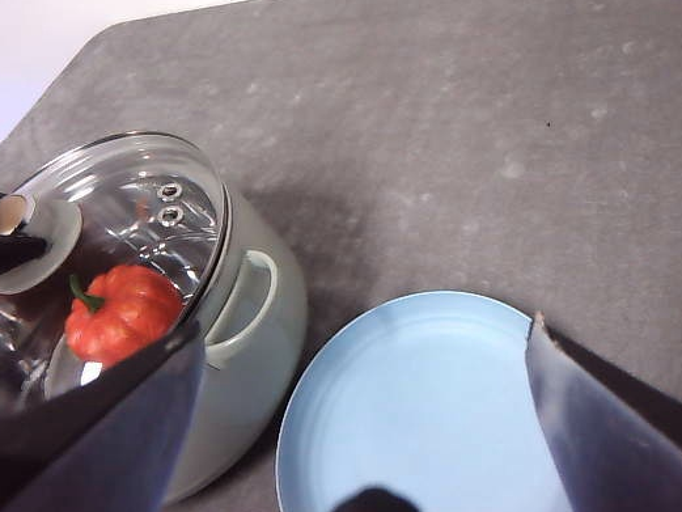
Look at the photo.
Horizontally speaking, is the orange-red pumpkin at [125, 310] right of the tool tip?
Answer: No
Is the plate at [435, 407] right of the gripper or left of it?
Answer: Right
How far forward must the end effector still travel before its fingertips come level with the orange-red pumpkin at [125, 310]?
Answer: Approximately 24.2 cm
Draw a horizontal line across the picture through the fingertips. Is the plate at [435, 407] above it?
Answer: No
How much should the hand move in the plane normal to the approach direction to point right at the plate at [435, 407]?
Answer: 4.6 cm right, then 18.4 cm down
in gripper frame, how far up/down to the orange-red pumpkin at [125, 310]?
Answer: 13.1 cm down
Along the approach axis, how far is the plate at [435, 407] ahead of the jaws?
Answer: Approximately 20.5 cm
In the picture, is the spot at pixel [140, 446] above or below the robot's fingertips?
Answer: Below
